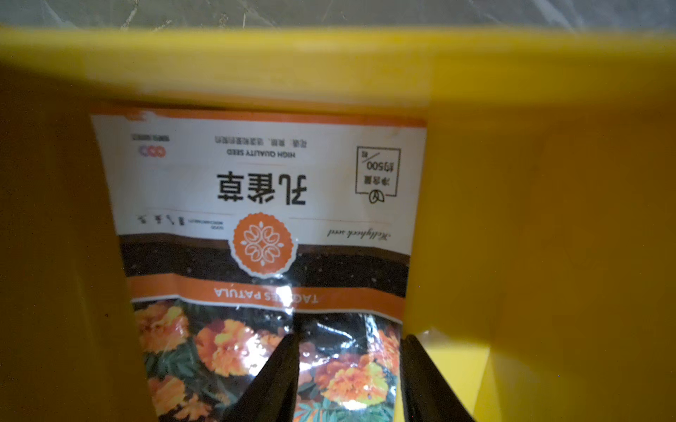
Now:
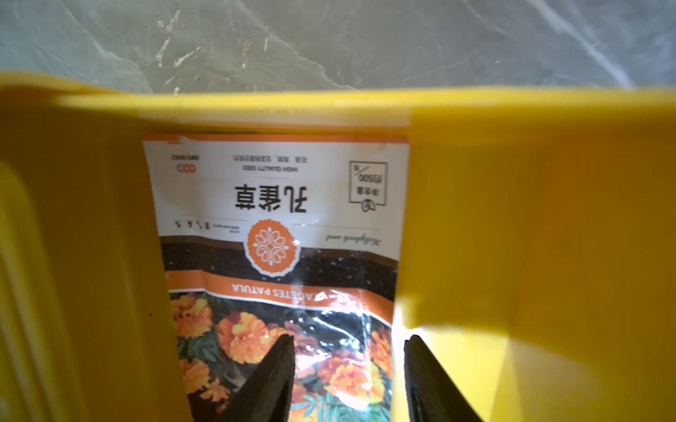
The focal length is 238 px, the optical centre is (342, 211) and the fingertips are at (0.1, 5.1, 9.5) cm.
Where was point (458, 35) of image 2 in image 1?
[449, 20]
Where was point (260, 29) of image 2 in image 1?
[237, 4]
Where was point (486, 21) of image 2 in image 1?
[477, 7]
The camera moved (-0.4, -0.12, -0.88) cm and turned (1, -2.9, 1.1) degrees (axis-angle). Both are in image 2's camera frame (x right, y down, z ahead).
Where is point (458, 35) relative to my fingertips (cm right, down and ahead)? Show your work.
In image 1: (449, 20)
Lens distortion: small
Without the rotation = (449, 20) rotated by (-1, 2.9, -1.1) degrees = (458, 20)
Shift in y = 20 - 35 = -15 px
Pixels from centre = 20 - 211 = -191 px
Depth = (focal length * move down - pixels from centre * move ahead) / shift = (238 * (-0.12) - (-191) * (-0.88)) / (-15) = (-28.56 - 168.08) / (-15) = -196.64 / (-15) = 13.1 cm
Right of the camera ≈ 6.3 cm
Down from the camera ≈ -9.1 cm
Offset = (right, down, depth) - fingertips = (6.3, -9.1, 13.1) - (0.1, 5.1, 9.5) = (6.2, -14.2, 3.6) cm
Between the fingers? no
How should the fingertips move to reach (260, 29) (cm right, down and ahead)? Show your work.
In image 1: (237, 4)
Lens distortion: small
Without the rotation = (237, 4) rotated by (-1, 2.9, -1.1) degrees = (249, 17)
Shift in y = 17 - 29 = -12 px
Pixels from centre = 17 - 211 = -194 px
Depth = (focal length * move down - pixels from centre * move ahead) / shift = (238 * (-0.12) - (-194) * (-0.88)) / (-12) = (-28.56 - 170.72) / (-12) = -199.28 / (-12) = 16.6 cm
Right of the camera ≈ -5.9 cm
Down from the camera ≈ -11.9 cm
Offset = (right, down, depth) - fingertips = (-5.9, -11.9, 16.6) - (0.1, 5.1, 9.5) = (-6.0, -17.0, 7.1) cm
Between the fingers? no
